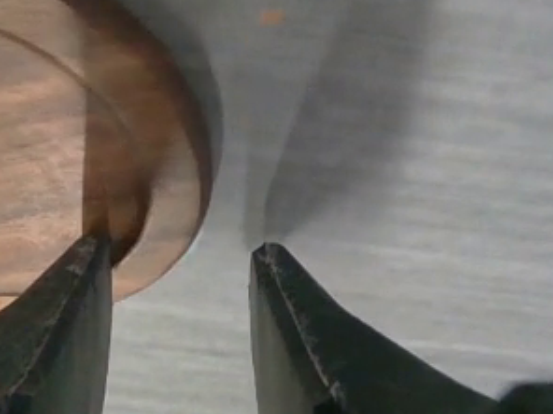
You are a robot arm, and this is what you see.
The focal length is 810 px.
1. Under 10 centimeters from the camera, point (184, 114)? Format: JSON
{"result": false}
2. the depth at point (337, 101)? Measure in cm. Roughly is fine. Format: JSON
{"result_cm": 13}
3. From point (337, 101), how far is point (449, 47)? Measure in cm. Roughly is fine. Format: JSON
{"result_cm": 2}
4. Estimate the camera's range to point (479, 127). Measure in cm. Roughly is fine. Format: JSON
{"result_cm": 13}
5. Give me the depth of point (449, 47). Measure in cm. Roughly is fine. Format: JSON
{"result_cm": 12}
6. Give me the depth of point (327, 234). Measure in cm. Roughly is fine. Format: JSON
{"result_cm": 15}
